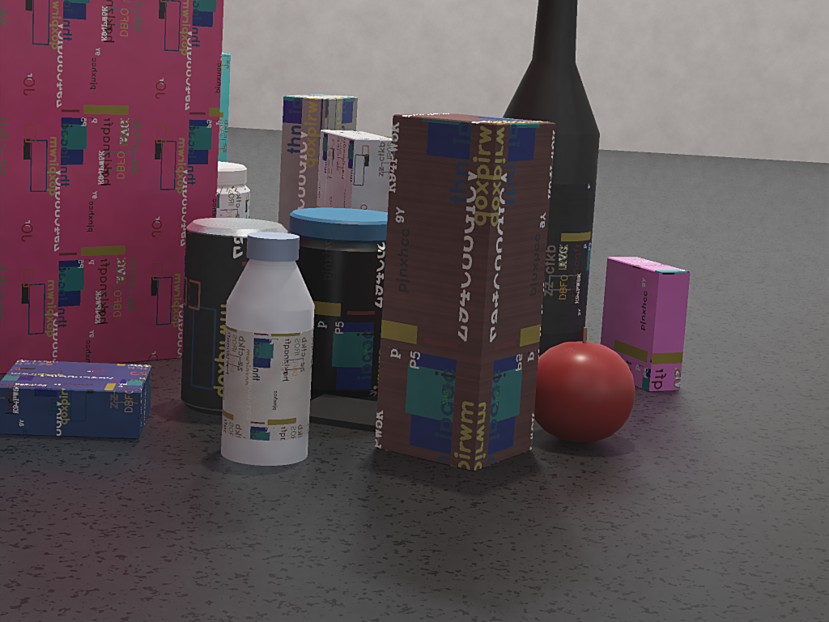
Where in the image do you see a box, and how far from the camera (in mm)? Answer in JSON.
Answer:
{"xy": [75, 399], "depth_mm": 918}

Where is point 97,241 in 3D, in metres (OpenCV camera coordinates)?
(-0.227, -0.050, 1.100)

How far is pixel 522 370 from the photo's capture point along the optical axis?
92.8 cm

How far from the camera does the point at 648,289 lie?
1134 mm

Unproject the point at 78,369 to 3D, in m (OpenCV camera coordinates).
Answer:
(-0.212, 0.037, 0.969)

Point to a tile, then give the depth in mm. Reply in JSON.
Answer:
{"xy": [344, 412], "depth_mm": 1004}

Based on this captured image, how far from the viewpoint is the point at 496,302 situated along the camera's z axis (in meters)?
0.891

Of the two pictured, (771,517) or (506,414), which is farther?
(506,414)

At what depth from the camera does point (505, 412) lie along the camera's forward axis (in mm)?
919

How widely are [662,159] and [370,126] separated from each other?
29.68 inches

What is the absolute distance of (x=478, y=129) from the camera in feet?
2.854

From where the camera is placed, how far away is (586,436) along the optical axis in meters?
0.961

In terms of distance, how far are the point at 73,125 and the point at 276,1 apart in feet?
9.445

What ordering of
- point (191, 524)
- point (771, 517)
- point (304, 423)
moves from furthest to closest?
1. point (304, 423)
2. point (771, 517)
3. point (191, 524)

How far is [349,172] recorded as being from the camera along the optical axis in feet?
3.864

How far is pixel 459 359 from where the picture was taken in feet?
2.935

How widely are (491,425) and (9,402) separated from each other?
11.31 inches

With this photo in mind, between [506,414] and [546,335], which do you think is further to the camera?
[546,335]

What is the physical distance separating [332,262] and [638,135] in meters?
2.957
